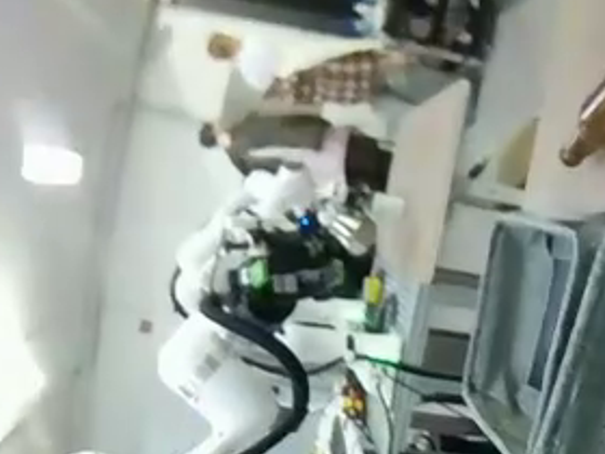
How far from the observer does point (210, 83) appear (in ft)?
16.871

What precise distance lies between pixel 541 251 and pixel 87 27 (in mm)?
3961

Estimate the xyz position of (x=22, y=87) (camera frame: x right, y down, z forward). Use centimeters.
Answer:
(-133.6, -67.0, 355.5)

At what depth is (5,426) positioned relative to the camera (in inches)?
140.05

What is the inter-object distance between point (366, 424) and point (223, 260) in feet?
5.109

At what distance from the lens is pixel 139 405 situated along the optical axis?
15.768 feet

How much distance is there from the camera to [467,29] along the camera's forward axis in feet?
14.361

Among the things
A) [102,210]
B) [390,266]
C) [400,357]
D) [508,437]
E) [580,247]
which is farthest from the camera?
[102,210]

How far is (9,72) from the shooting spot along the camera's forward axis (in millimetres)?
3406

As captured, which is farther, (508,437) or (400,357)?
(400,357)

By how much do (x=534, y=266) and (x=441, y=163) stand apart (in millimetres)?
1322

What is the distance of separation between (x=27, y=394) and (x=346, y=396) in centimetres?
200.0

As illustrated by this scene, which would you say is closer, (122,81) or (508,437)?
(508,437)

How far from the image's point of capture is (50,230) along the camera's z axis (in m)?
4.055

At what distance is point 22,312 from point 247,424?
3.069 meters

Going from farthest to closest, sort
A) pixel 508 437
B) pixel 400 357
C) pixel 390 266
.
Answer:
pixel 390 266
pixel 400 357
pixel 508 437

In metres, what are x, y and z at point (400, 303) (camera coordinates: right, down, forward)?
(0.287, 0.224, 2.291)

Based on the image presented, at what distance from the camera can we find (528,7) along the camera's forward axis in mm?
3965

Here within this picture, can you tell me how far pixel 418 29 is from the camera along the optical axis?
4394mm

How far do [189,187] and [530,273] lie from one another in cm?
428.1

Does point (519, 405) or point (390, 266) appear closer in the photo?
point (519, 405)

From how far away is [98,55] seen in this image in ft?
14.856

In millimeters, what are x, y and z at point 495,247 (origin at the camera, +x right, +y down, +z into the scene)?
(225, 23, 900)
